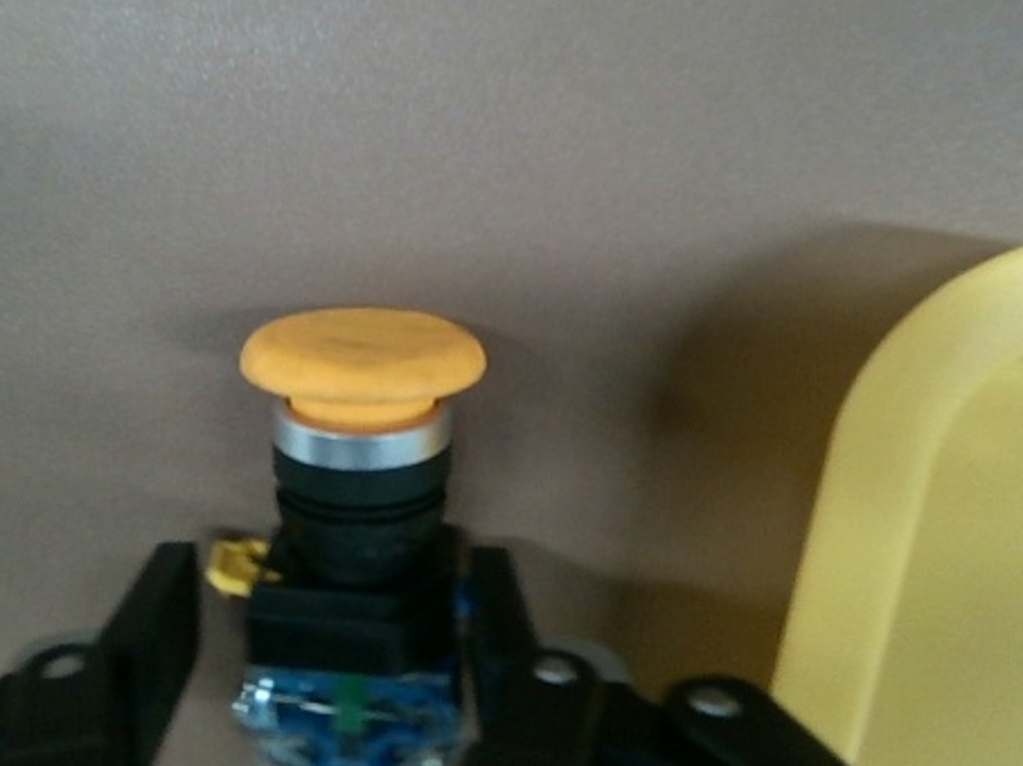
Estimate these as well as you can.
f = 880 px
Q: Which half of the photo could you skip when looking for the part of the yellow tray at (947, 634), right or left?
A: left
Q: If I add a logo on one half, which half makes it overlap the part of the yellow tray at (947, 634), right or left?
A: right
